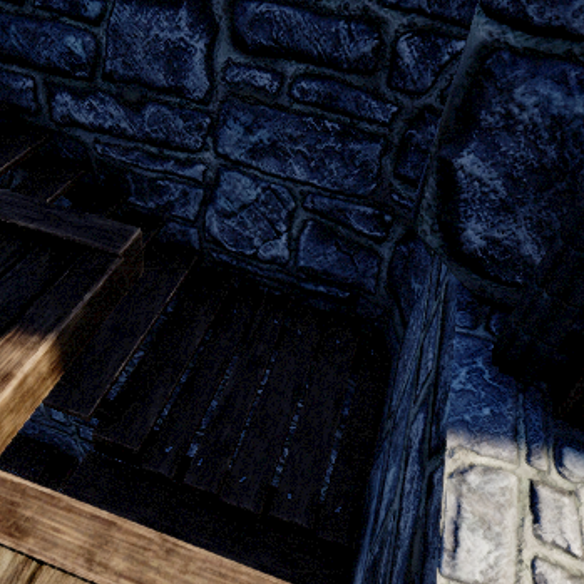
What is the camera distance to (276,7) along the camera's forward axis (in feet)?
10.4

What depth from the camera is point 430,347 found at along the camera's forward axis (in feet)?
8.51

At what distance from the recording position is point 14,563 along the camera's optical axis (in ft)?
4.32

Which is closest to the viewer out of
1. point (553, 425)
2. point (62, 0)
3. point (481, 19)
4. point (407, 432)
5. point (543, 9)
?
point (543, 9)

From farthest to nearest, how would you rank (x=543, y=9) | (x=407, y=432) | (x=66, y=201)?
(x=66, y=201)
(x=407, y=432)
(x=543, y=9)

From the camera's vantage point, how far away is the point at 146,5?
3.38 meters

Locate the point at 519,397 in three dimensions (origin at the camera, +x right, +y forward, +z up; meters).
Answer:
(0.78, 1.92, -0.36)

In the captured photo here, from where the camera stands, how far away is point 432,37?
3.06 m

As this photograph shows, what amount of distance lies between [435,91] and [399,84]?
0.23 metres

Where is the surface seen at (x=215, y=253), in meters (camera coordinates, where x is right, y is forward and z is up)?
(-0.68, 4.66, 0.35)

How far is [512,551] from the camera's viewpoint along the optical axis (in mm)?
1531

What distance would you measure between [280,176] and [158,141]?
1003 millimetres

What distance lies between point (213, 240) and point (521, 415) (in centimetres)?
318

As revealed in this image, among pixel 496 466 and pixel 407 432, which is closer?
pixel 496 466

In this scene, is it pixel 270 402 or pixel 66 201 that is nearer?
pixel 270 402

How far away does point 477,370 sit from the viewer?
199 centimetres

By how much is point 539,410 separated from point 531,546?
486 mm

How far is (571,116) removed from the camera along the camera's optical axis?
1.64 meters

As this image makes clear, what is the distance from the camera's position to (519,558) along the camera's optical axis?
1.52m

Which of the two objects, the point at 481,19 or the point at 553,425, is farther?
the point at 553,425

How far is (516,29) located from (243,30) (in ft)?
7.29

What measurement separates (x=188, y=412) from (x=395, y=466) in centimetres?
164

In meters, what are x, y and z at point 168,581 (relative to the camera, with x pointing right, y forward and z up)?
(-0.30, 1.30, -0.68)
